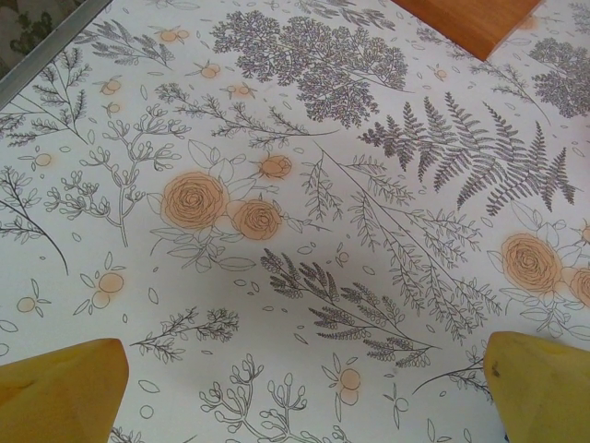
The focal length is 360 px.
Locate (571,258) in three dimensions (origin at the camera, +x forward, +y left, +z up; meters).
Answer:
(0.232, -0.178, -0.024)

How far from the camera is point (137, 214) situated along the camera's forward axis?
0.214m

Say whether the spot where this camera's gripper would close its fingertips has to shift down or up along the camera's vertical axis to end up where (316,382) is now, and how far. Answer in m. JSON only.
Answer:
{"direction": "down", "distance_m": 0.050}

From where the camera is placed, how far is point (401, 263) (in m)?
0.219

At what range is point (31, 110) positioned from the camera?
0.236 meters

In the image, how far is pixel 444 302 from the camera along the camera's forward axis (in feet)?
0.694

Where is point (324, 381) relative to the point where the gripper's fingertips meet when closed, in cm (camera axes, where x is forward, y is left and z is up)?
(9.4, -1.2, -4.9)

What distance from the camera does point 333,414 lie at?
0.182m

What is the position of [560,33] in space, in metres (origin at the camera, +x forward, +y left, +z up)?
(0.324, -0.239, 0.171)

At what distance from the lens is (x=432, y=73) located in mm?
287

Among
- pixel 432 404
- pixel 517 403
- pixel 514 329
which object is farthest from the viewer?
pixel 514 329

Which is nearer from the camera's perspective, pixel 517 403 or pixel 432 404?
pixel 517 403

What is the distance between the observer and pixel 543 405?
0.238 feet

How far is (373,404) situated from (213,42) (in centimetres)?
27.1

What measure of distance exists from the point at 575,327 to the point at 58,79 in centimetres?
37.2

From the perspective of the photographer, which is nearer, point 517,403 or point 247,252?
point 517,403

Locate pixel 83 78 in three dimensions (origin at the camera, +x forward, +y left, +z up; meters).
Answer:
(0.250, 0.151, 0.101)

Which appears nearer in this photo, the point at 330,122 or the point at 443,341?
the point at 443,341

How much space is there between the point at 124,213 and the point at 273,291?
10.0cm

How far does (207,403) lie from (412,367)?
109mm

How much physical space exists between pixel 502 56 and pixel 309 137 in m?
0.194

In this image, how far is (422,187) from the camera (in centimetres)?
24.2

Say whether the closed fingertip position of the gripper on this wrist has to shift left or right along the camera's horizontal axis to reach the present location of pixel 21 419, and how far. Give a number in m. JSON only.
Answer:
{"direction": "left", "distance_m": 0.050}

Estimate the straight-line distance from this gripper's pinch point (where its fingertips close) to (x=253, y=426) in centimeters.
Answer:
10.9

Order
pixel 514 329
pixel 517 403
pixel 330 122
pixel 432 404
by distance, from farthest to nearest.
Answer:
pixel 330 122 → pixel 514 329 → pixel 432 404 → pixel 517 403

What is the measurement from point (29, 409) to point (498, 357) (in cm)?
10.1

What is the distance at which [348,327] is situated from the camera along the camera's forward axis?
0.657 feet
